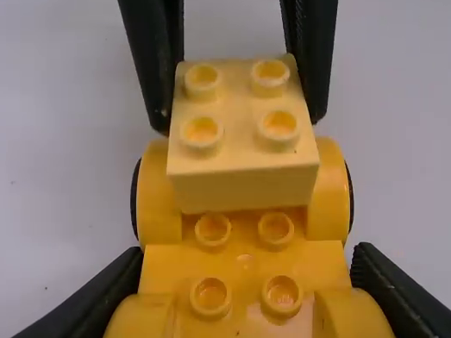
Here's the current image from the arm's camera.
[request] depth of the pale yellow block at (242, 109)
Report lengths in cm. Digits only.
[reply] 8.0
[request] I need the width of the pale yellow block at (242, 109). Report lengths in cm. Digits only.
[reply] 3.2
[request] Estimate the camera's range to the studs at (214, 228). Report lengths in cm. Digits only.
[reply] 8.7
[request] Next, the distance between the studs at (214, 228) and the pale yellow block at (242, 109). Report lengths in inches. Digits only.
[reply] 1.2
